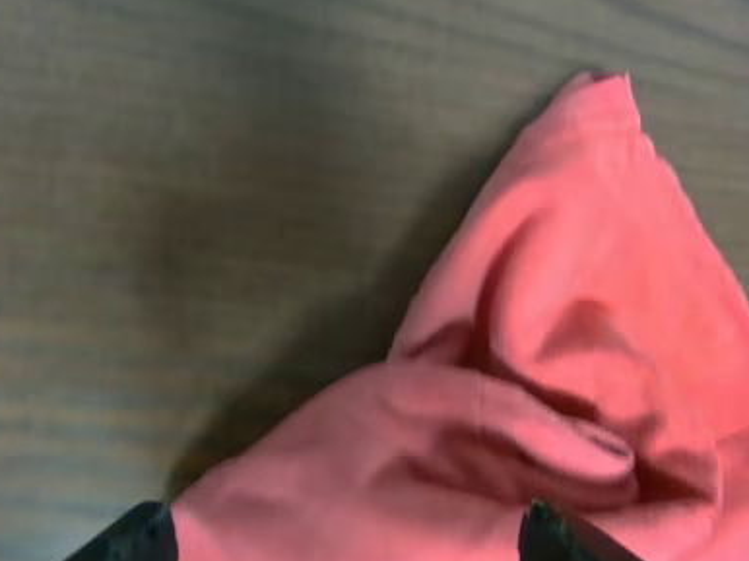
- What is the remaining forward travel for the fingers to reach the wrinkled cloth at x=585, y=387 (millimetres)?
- 77 millimetres
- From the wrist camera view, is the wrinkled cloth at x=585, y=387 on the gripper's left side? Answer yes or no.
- no
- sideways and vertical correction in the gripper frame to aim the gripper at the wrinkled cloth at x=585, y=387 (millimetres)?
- right 66 millimetres and down 24 millimetres
